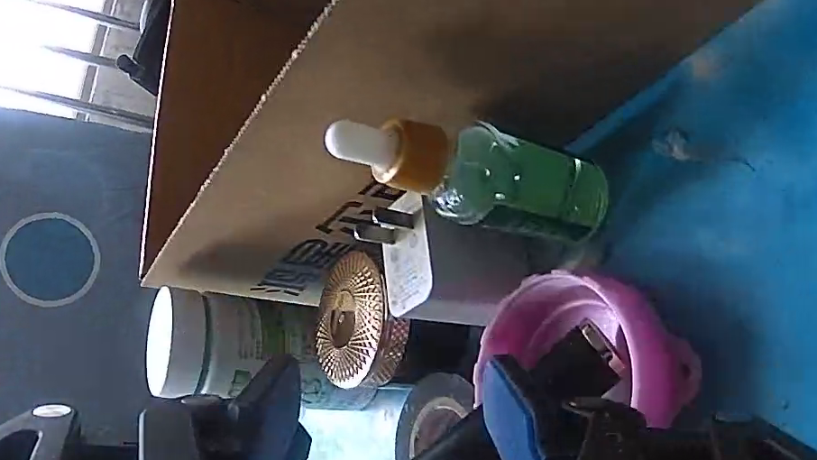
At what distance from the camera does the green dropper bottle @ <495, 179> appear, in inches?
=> About 8.0 in.
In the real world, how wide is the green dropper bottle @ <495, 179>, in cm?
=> About 3.1 cm.
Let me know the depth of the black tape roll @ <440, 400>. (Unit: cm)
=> About 26.4 cm.
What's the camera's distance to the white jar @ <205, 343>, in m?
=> About 0.287 m.
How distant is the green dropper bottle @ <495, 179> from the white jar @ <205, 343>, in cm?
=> About 15.6 cm.
